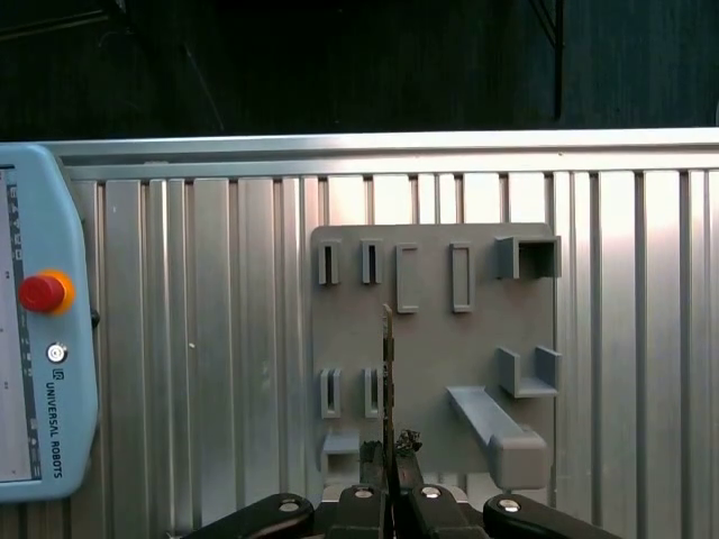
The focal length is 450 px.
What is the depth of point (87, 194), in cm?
38.8
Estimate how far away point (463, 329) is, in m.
0.38
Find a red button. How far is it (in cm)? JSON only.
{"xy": [43, 292], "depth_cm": 33.7}
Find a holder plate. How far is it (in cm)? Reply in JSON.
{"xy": [434, 361], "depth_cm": 38.3}
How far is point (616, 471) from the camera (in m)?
0.39
